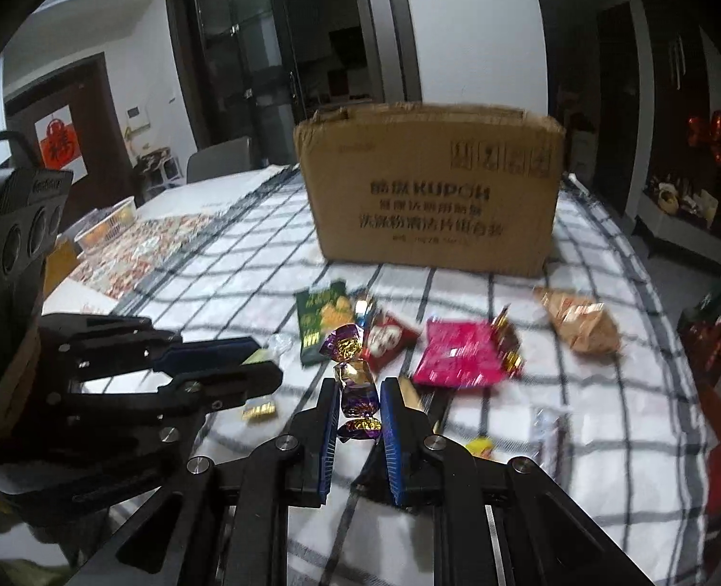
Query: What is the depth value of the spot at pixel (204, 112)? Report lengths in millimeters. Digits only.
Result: 1618
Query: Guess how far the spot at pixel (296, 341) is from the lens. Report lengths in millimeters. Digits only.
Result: 241
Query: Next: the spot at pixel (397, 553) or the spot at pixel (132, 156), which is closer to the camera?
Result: spot at pixel (397, 553)
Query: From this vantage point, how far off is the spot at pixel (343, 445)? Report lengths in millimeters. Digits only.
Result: 166
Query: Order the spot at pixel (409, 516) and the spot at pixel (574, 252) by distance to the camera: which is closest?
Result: spot at pixel (409, 516)
